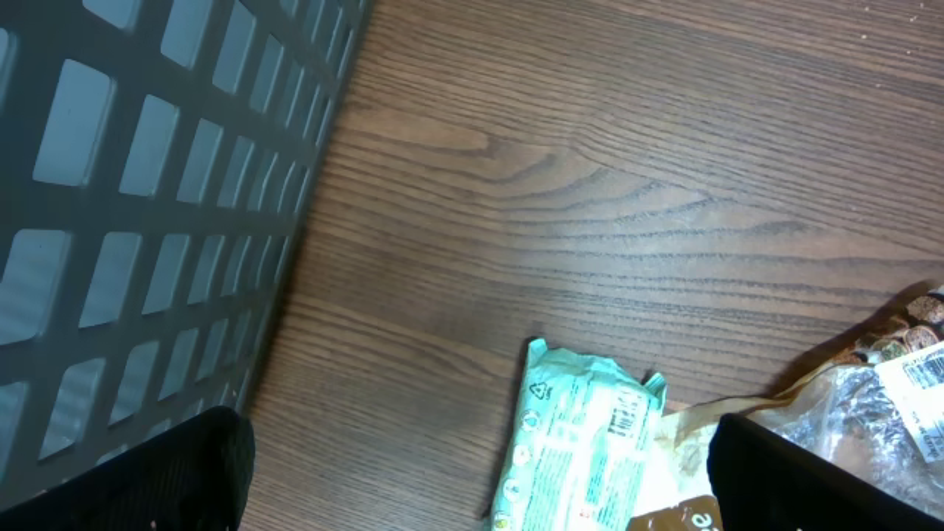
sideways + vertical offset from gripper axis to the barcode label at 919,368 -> right: 8.7in / down: 3.0in
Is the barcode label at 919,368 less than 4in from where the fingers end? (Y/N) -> N
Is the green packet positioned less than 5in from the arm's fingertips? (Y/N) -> N
